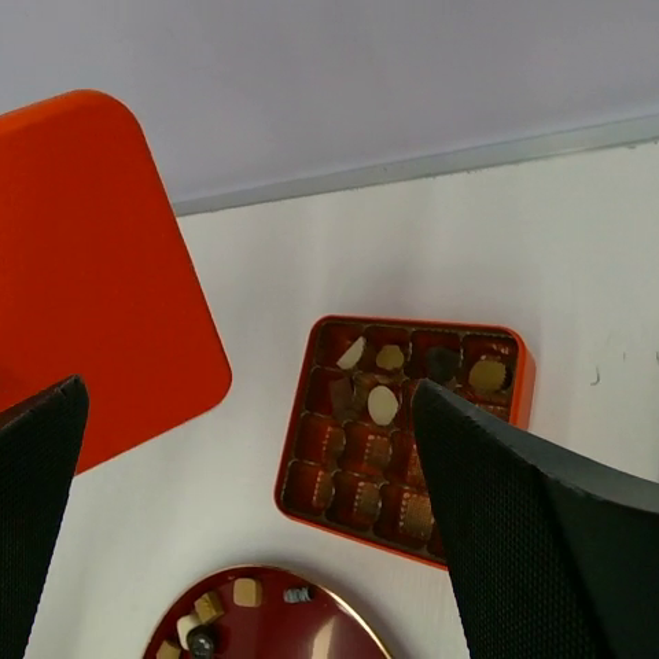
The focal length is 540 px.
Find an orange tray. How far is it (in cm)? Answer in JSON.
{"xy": [352, 481], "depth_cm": 45.7}
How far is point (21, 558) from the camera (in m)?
0.110
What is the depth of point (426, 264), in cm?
51.5
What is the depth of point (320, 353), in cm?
49.8
